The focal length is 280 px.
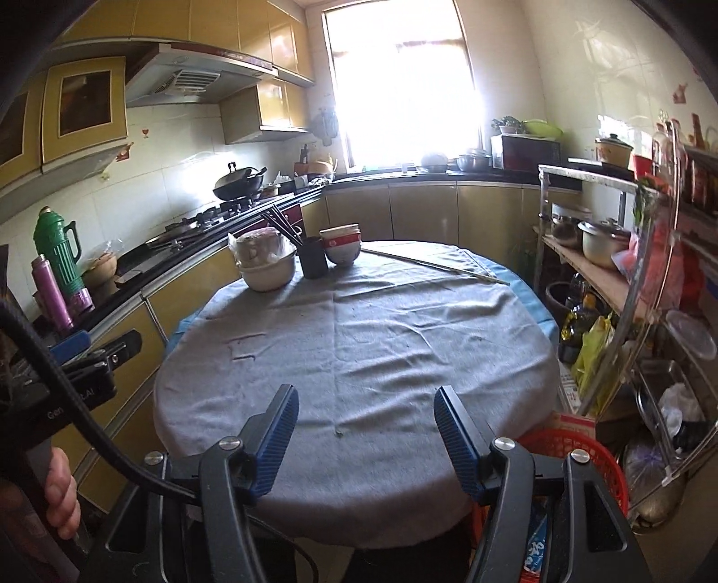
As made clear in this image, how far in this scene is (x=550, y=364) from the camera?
0.350 metres

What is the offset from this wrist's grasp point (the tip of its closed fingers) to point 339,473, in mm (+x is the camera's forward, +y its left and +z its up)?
(147, 28, -142)

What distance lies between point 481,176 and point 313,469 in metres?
1.741

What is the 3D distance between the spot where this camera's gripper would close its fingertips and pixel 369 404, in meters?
0.245

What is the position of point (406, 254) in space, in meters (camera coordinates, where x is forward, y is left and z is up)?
(0.812, -0.130, 0.185)

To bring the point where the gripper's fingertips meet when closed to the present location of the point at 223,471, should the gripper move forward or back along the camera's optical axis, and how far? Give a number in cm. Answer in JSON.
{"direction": "back", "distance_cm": 6.8}

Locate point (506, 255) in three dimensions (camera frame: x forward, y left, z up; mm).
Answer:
(1587, -924, 394)

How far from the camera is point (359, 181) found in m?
1.651

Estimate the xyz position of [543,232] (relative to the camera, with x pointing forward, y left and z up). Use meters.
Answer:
(0.957, -0.768, 0.360)

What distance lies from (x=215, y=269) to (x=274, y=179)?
1.506 metres

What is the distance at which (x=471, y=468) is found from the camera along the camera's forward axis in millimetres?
70

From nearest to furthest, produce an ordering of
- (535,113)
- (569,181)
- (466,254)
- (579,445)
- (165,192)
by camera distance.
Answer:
1. (579,445)
2. (466,254)
3. (165,192)
4. (569,181)
5. (535,113)

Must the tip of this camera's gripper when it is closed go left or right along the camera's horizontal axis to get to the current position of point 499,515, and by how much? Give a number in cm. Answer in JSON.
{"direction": "right", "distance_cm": 3.1}

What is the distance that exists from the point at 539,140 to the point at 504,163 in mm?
335

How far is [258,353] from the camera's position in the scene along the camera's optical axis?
1.618ft

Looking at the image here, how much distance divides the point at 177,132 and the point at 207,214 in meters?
0.687

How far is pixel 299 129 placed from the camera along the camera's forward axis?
5.789ft

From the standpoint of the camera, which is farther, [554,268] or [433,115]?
[433,115]

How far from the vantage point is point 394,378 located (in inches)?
15.56

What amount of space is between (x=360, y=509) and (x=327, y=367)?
0.785ft

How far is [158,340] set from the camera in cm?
64.1

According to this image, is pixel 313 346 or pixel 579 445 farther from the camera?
pixel 313 346

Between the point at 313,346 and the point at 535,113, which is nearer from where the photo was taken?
the point at 313,346

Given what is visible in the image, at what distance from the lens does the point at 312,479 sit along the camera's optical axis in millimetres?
272

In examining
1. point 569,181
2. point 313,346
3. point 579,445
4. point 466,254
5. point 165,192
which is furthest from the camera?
point 569,181

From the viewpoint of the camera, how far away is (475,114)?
5.315 feet

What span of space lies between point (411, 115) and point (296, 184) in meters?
1.088
